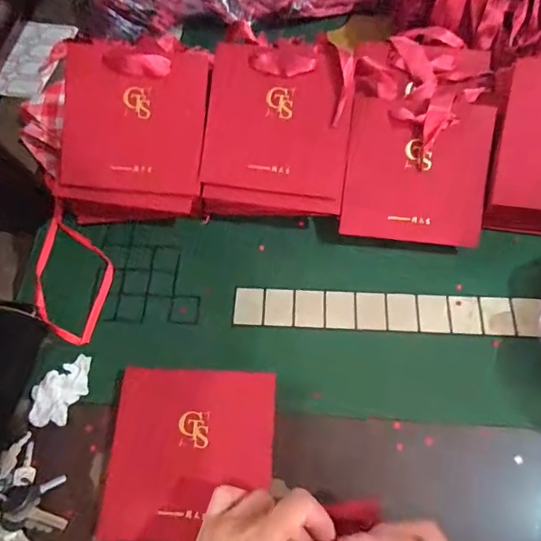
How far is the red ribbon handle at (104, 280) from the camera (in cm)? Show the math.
Edge pixels: (87, 238), (51, 330)
Real size ≈ 10.5 cm
Apparent size = √((87 − 51)² + (330 − 238)²) = 99 px
Focal length ≈ 440 px
Distance from the camera = focal length × real size / apparent size = 440 × 10.5 / 99 = 46.7 cm
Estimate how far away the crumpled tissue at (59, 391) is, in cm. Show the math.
Edge pixels: (85, 355), (33, 426)
Real size ≈ 8.3 cm
Apparent size = √((85 − 33)² + (426 − 355)²) = 88 px
Distance from the camera = focal length × real size / apparent size = 440 × 8.3 / 88 = 41.5 cm
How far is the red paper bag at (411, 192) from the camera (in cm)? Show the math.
Edge pixels: (460, 103), (443, 246)
Real size ≈ 14.6 cm
Apparent size = √((460 − 443)² + (246 − 103)²) = 144 px
Distance from the camera = focal length × real size / apparent size = 440 × 14.6 / 144 = 44.6 cm
